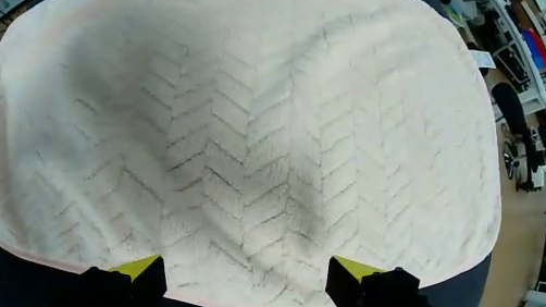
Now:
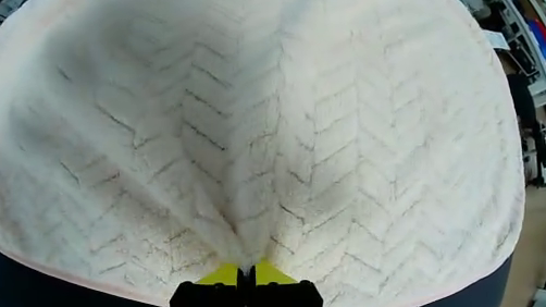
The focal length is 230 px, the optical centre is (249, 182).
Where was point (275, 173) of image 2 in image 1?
[289, 184]
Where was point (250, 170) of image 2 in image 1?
[269, 184]
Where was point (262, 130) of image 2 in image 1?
[278, 151]
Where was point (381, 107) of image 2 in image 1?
[371, 133]
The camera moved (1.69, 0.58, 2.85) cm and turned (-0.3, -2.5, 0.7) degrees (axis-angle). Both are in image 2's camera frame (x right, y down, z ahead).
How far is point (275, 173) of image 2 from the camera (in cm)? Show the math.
In image 1: (289, 184)
Lens distortion: small
Without the rotation = (289, 184) rotated by (0.3, 2.5, -0.7) degrees = (299, 182)
Shift in x = 299 - 275 = 24 px
Pixels from centre = 299 - 249 = 50 px
Depth = (focal length × move right - pixels from centre × move ahead) / shift = (230 × 1.69 - 50 × 2.85) / 24 = (388.7 - 142.5) / 24 = 246.2 / 24 = 10.3 cm
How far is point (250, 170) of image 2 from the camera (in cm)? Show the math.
In image 1: (269, 184)
Lens distortion: small
Without the rotation = (269, 184) rotated by (0.3, 2.5, -0.7) degrees = (279, 182)
Shift in x = 279 - 250 = 29 px
Pixels from centre = 279 - 249 = 30 px
Depth = (focal length × move right - pixels from centre × move ahead) / shift = (230 × 1.69 - 30 × 2.85) / 29 = (388.7 - 85.5) / 29 = 303.2 / 29 = 10.5 cm
